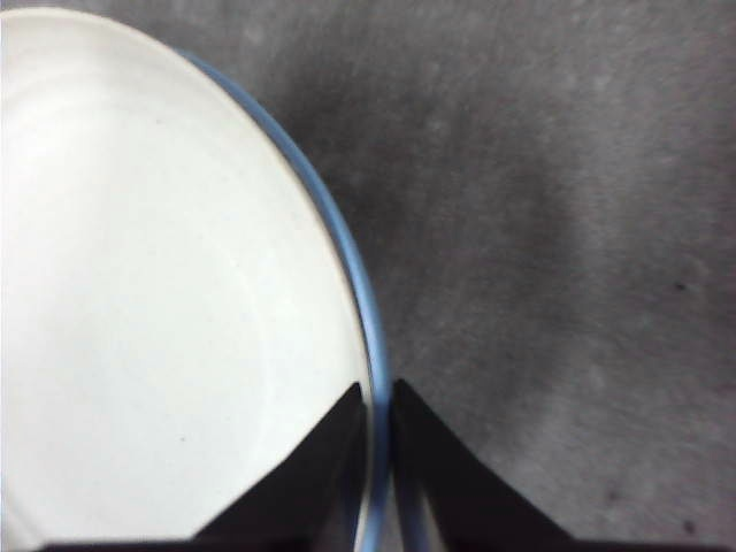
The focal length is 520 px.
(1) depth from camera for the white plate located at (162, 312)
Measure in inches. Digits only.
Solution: 5.8
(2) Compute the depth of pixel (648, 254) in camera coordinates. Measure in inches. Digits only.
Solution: 7.7
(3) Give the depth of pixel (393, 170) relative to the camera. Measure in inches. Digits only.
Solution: 9.5
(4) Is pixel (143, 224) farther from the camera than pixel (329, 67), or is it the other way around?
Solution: pixel (329, 67)
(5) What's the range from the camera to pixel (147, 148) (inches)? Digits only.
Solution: 5.5
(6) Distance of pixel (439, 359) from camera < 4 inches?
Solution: no
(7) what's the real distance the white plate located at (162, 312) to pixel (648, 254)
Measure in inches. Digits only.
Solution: 6.7
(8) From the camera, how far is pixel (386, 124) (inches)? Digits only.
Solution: 9.7
